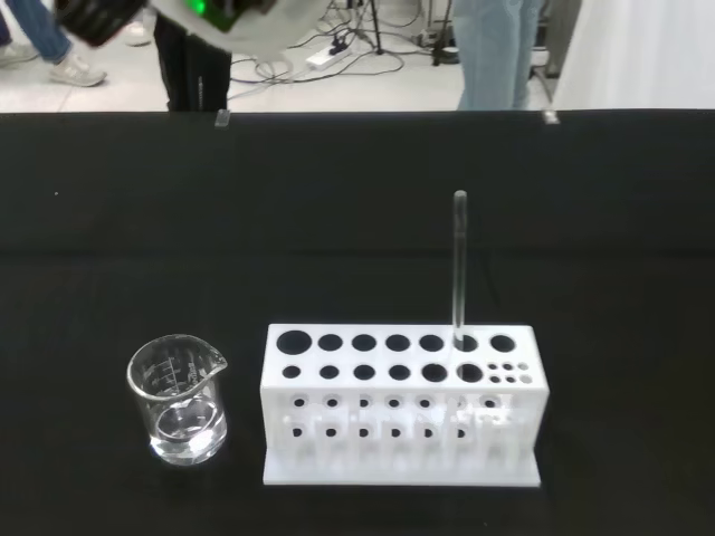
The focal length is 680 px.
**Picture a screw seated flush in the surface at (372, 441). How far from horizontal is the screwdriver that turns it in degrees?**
2

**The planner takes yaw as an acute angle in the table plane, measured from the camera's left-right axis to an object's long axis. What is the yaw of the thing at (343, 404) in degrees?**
0

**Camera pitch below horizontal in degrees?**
41

